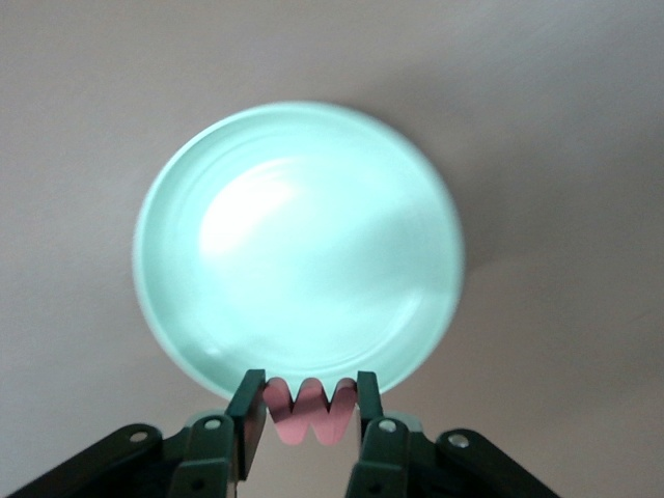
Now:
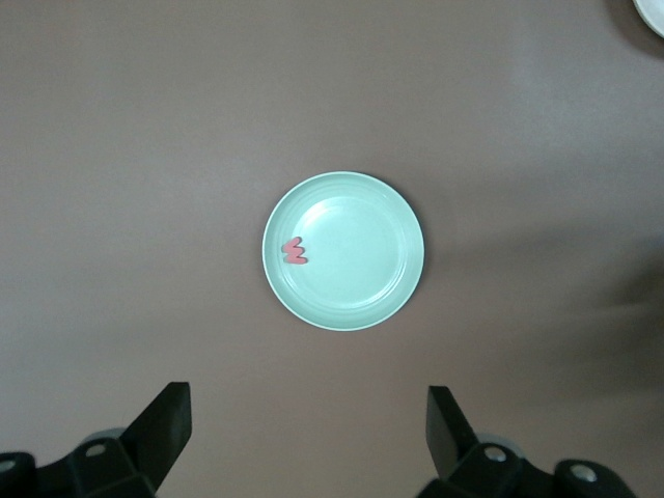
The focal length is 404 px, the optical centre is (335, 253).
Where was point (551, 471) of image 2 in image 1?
on the gripper
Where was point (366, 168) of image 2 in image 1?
[305, 91]
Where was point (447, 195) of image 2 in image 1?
[477, 106]
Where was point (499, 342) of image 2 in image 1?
[617, 351]
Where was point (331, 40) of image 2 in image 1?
out of view
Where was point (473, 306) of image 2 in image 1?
[562, 302]
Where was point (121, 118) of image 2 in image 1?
out of view
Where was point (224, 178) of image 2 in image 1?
[38, 181]
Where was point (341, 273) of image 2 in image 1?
[310, 303]
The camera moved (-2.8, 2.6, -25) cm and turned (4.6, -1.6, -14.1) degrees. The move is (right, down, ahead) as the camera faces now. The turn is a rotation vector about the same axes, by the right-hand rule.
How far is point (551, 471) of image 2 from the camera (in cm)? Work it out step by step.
Match in image 1: it moves with the camera, so can't triangulate
Depth ≈ 53.6 cm
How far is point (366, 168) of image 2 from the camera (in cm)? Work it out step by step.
Match in image 1: (305, 91)
Lens distortion: small
With the camera's turn undone = (305, 91) rotated by (-4.6, 1.6, 14.1) degrees = (352, 126)
Disparity in y = 126 − 168 = -42 px
Pixels from centre = 126 − 253 = -127 px
Depth = (focal length × move down − pixels from centre × move ahead) ÷ disparity = (404 × 2.6 − (-127) × (-25)) ÷ (-42) = (1050.4 − 3175) ÷ (-42) = -2124.6 ÷ (-42) = 50.6 cm
